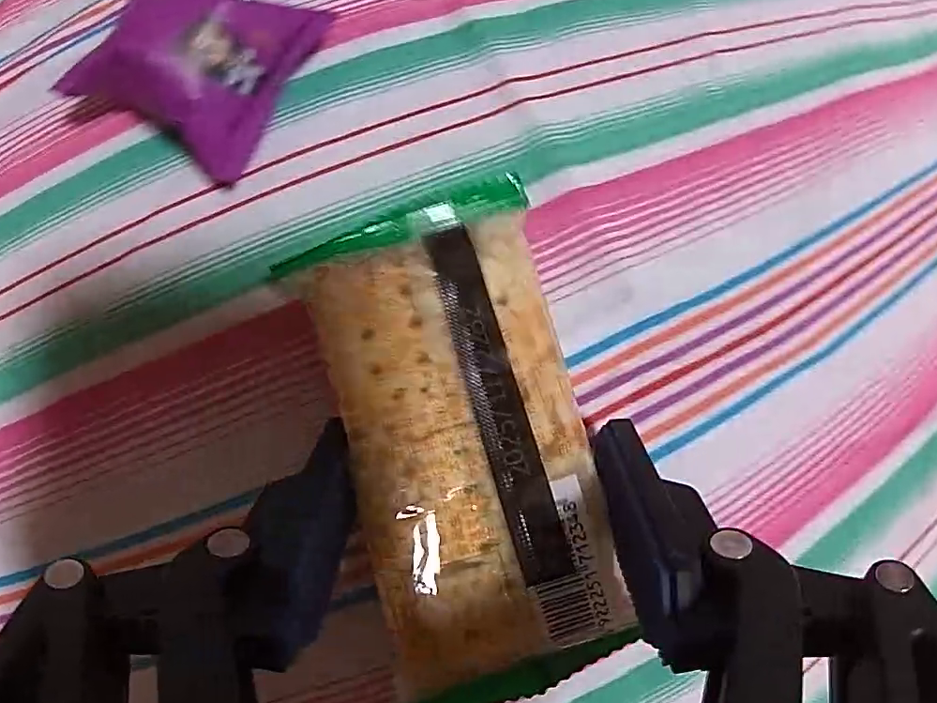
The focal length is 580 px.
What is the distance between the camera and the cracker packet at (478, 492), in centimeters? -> 10.2 centimeters
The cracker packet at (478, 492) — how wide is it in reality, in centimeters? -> 4.5 centimeters
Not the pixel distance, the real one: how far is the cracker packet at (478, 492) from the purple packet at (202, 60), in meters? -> 0.119 meters
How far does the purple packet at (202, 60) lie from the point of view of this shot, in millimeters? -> 125 millimeters
